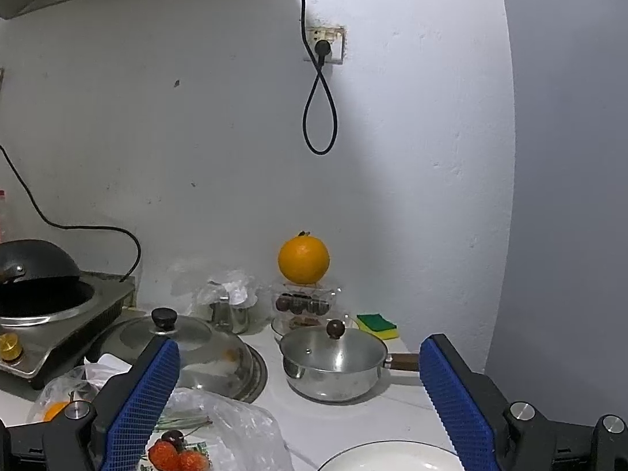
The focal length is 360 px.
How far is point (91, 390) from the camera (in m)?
0.367
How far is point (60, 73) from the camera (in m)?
0.712
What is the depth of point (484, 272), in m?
0.786
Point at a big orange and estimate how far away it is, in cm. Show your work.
Pixel: (302, 257)
Edges: (286, 278), (322, 241)
Size in the image = sqrt((322 - 286)**2 + (278 - 241)**2) = 52 px
Actual size ~ 9.2 cm
Depth = focal length * actual size / size in the image = 360 * 9.2 / 52 = 63.7 cm
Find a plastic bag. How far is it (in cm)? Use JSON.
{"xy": [261, 462], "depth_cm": 28.9}
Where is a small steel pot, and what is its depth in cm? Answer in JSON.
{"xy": [337, 373], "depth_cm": 45.5}
